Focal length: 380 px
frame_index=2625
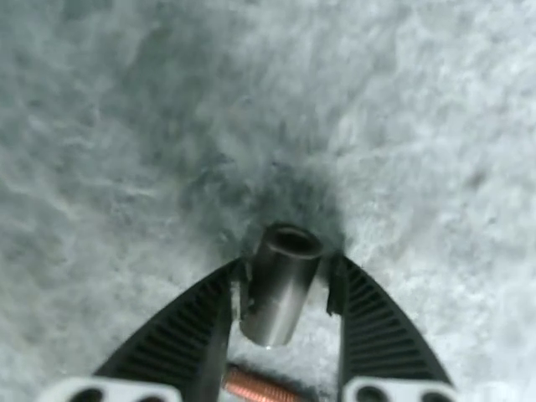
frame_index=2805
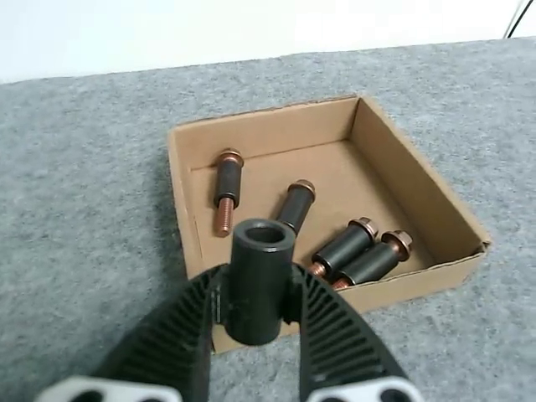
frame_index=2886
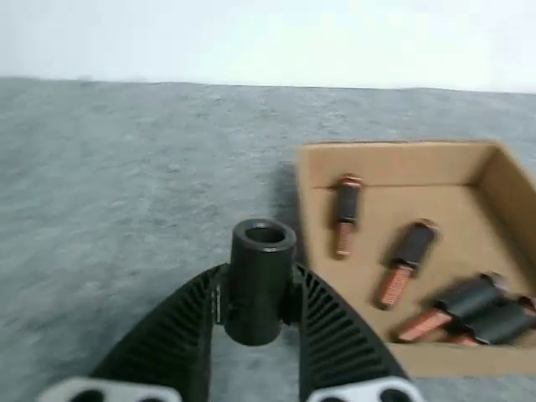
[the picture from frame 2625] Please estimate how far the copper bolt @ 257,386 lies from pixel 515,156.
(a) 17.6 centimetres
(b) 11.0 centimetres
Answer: b
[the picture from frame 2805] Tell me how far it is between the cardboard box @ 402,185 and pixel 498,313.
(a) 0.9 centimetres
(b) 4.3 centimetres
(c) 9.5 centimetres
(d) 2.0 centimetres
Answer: c
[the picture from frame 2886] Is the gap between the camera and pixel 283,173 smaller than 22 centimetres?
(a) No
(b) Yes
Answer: a
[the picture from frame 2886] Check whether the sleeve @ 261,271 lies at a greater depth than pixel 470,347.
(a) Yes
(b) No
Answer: b
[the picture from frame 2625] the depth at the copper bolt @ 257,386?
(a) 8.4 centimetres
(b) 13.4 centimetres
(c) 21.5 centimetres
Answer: b
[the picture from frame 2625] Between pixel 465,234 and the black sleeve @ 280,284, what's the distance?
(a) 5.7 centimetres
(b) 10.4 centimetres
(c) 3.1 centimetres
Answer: a
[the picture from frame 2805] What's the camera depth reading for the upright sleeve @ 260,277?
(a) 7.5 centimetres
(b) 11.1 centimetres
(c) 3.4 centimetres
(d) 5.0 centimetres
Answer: b
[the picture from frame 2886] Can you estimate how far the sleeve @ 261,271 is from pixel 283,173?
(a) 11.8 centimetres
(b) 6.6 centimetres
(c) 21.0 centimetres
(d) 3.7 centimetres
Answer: c
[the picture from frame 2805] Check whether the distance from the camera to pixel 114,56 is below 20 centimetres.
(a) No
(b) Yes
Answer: a
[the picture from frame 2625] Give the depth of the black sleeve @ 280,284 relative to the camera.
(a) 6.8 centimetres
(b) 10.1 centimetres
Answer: b
